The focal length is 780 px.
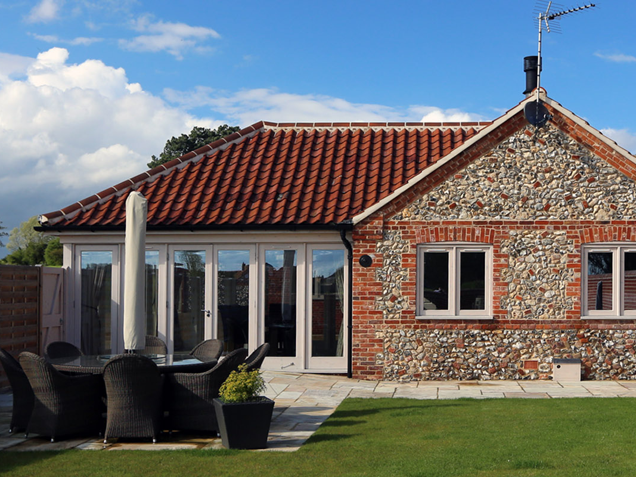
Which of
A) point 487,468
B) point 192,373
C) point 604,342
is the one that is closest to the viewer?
point 487,468

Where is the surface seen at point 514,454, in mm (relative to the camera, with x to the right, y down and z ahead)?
(1852, 2039, 7356)

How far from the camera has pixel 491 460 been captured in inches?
280

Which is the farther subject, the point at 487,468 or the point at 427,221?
the point at 427,221

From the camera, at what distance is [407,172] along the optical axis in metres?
15.0

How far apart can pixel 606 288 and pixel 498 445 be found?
626 centimetres

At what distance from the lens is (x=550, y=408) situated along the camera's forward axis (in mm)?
10137

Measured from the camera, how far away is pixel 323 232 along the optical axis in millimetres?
13477

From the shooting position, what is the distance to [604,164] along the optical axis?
42.5ft

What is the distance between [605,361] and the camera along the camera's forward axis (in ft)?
42.6

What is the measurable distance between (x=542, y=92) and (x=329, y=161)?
444 cm

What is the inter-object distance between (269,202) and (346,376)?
134 inches

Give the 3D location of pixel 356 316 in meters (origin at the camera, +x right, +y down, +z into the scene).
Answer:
(0.65, 1.32, 13.08)

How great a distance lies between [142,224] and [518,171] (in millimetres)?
6595

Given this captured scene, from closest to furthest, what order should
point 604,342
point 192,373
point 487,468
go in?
point 487,468, point 192,373, point 604,342

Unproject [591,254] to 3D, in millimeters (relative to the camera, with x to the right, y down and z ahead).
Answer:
(4608, 265, 13131)

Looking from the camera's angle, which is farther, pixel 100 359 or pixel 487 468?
pixel 100 359

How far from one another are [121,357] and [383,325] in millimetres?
5937

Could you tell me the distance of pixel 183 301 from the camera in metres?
13.8

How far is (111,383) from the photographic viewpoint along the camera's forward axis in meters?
8.15

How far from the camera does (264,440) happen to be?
26.0 ft

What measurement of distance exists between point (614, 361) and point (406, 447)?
21.7 ft

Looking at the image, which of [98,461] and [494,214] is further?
[494,214]
